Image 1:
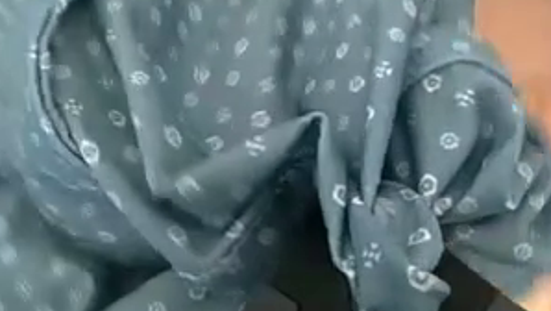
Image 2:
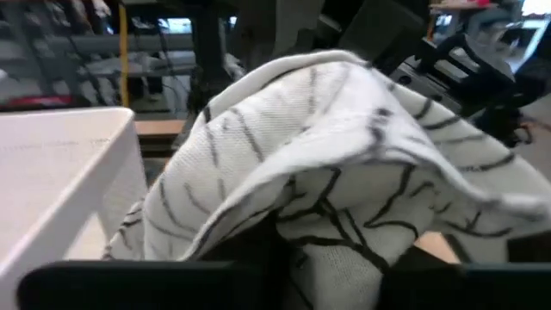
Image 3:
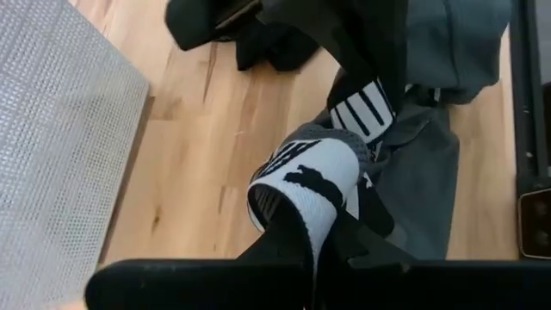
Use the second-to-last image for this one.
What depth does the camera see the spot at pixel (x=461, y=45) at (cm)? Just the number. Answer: 13.5
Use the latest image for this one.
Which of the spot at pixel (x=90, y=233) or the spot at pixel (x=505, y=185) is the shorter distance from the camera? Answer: spot at pixel (x=505, y=185)
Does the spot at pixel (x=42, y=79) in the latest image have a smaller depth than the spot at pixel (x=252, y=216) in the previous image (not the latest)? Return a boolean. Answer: False
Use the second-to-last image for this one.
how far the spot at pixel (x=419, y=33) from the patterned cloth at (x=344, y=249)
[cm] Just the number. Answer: 9.7
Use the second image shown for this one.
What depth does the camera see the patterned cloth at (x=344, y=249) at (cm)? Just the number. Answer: 6.7
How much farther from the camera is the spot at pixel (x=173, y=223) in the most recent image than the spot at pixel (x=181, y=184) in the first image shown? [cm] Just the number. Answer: 15.8
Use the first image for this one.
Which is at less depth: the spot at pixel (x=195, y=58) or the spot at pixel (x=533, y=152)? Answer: spot at pixel (x=533, y=152)
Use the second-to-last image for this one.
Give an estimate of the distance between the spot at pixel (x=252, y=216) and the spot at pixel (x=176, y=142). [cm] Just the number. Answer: 56.5
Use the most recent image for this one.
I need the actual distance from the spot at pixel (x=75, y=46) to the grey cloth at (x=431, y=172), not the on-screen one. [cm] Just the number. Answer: 32.2
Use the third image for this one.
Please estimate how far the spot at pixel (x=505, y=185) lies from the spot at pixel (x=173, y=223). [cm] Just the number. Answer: 29.4
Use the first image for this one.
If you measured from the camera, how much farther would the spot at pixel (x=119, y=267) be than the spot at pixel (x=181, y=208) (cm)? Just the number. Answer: 4.4
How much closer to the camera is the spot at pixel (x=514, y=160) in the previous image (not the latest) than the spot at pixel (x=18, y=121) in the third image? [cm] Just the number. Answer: 12.1
